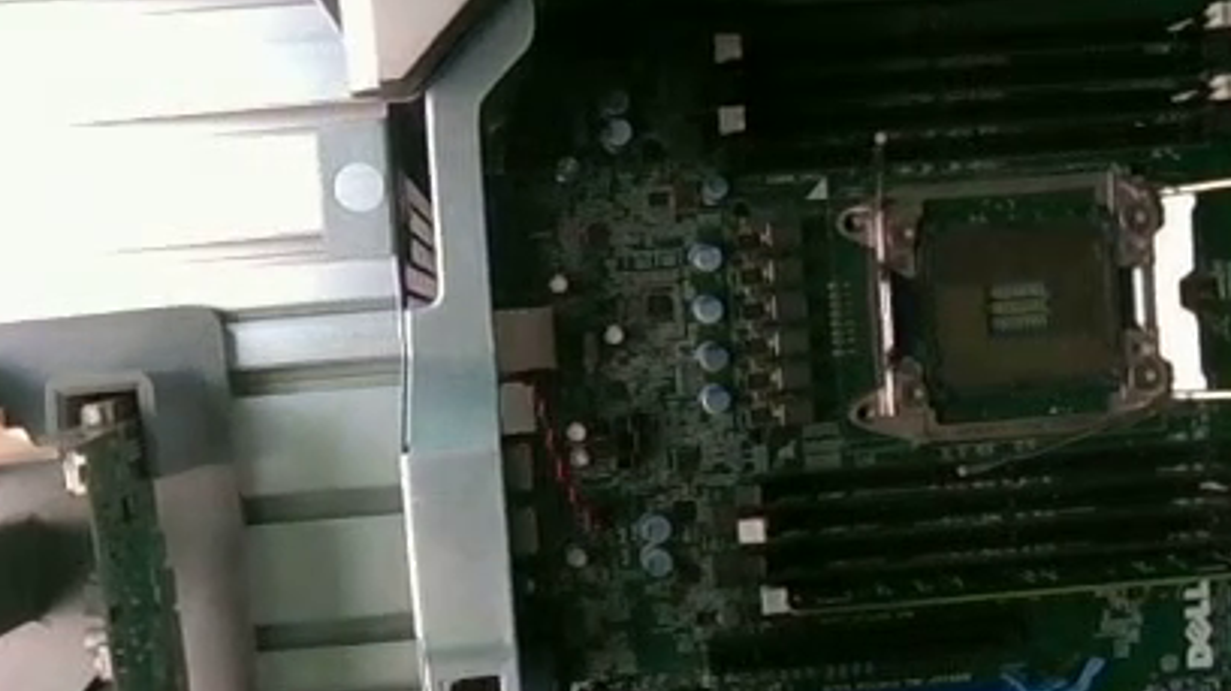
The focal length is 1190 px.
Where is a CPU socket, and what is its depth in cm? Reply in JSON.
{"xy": [1009, 285], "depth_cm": 34.7}
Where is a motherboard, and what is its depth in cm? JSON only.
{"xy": [994, 414], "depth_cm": 34.9}
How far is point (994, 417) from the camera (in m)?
0.349
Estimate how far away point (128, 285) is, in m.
0.365
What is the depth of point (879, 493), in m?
0.348
